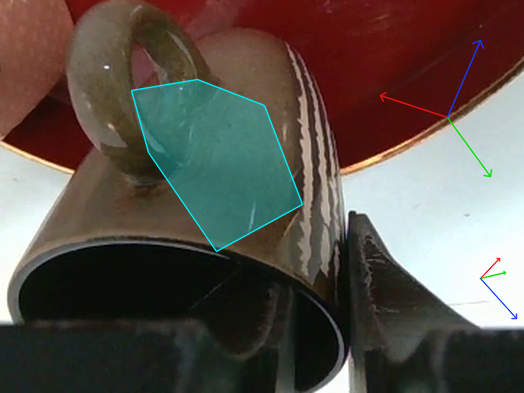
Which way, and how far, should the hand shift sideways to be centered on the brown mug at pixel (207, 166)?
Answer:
left 2.2 cm
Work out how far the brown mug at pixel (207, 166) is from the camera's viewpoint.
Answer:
10.8 cm
